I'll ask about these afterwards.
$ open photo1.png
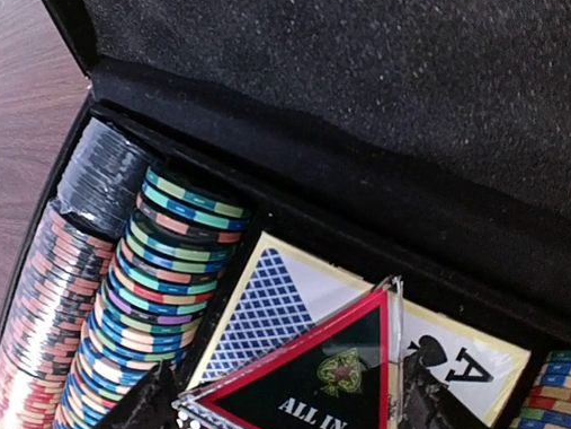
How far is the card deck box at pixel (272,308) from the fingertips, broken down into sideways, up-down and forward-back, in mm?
4 mm to the left, then 8 mm up, then 23 mm forward.
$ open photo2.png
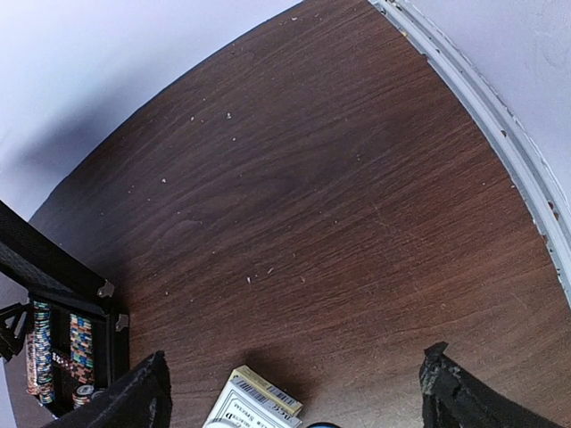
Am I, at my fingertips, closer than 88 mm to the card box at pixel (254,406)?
No.
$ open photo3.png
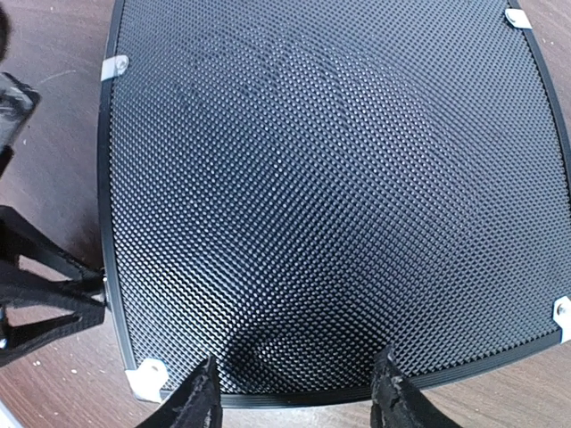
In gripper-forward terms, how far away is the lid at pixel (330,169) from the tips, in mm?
34 mm.
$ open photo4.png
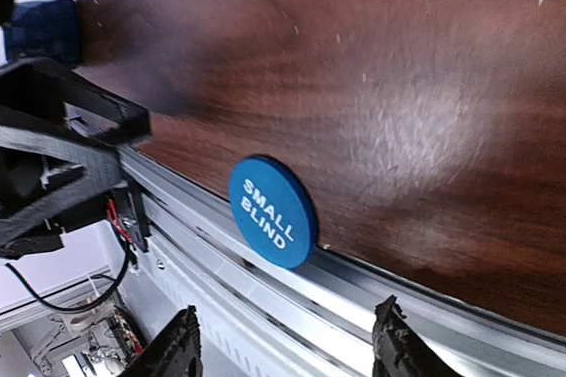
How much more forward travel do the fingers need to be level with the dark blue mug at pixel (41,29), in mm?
227 mm.
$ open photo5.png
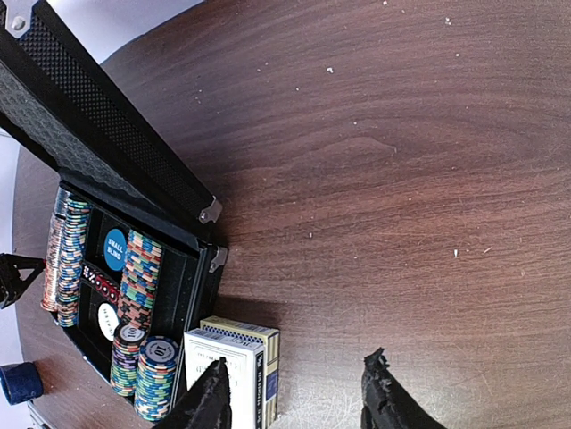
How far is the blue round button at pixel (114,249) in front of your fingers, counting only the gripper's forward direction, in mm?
199 mm.
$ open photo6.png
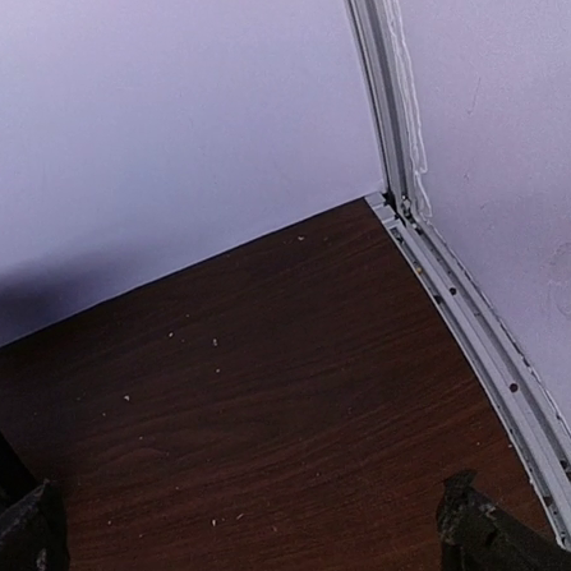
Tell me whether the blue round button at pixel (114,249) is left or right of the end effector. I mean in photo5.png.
Left.
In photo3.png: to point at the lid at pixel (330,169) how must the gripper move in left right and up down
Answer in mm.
12 mm to the right, then 60 mm up.
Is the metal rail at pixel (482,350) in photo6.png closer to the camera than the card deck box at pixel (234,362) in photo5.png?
No.
